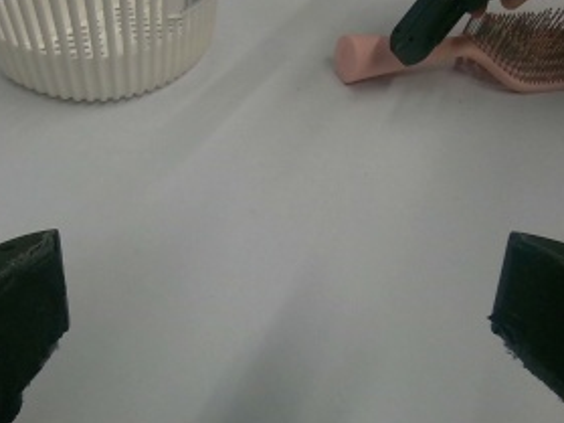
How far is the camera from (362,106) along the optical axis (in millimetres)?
296

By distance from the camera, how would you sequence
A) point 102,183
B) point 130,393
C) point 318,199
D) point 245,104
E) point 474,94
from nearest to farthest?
point 130,393 < point 102,183 < point 318,199 < point 245,104 < point 474,94

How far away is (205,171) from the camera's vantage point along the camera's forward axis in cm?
23.0

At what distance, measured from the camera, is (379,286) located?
8.07 inches

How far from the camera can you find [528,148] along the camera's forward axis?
29.8 cm

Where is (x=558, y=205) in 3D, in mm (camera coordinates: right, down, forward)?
(158, -3, 267)

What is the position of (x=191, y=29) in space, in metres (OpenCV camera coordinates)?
(-0.053, -0.106, 0.251)

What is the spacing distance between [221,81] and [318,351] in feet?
0.601

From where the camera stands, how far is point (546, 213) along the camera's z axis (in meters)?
0.261

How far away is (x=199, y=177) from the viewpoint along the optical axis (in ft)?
0.742

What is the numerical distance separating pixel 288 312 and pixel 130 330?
0.213ft

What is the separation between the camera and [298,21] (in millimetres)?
356

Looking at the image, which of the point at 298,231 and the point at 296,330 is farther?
the point at 298,231

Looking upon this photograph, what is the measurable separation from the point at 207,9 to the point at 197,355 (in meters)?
0.200

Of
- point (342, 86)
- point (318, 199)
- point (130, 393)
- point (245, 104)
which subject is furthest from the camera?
point (342, 86)

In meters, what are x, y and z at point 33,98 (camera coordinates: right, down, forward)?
(-0.143, -0.065, 0.240)

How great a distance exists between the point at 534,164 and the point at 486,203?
59 millimetres

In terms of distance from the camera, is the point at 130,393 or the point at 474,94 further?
the point at 474,94

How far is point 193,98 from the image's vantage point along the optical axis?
0.267 metres

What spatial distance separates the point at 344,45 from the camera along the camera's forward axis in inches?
11.59

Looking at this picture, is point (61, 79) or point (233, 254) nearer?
point (233, 254)

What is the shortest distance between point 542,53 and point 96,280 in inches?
14.26

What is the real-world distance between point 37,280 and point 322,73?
271 millimetres
